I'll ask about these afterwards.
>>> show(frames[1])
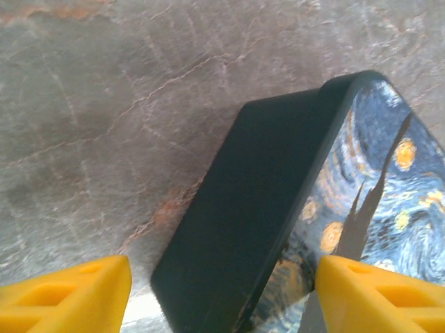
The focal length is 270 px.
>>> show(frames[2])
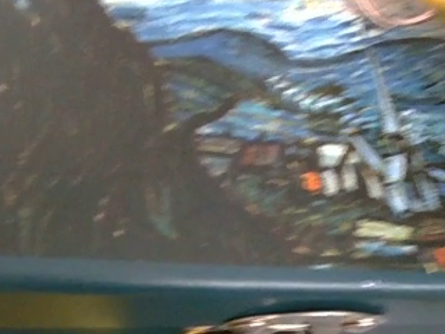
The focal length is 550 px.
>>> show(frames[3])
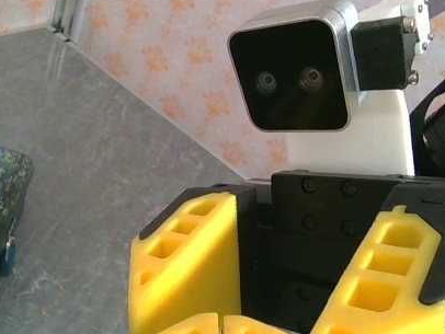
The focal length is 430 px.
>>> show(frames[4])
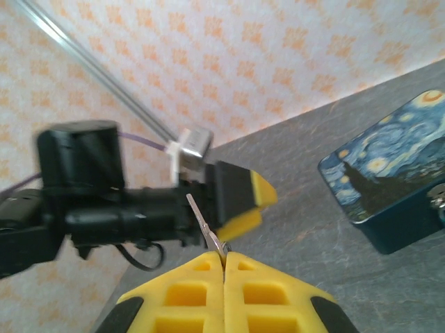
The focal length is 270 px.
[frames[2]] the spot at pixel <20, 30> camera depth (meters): 0.067
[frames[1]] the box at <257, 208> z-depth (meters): 0.098
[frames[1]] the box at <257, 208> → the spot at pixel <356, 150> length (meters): 0.040
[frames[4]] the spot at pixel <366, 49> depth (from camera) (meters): 0.533
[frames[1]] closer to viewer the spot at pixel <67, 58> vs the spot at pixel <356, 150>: spot at pixel <356, 150>
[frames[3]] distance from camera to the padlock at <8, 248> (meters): 0.400
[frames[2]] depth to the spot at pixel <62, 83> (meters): 0.065
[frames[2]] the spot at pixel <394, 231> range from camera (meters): 0.068
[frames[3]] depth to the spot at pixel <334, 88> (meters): 0.151
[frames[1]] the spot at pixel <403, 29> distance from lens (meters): 0.219
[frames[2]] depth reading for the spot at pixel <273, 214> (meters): 0.064
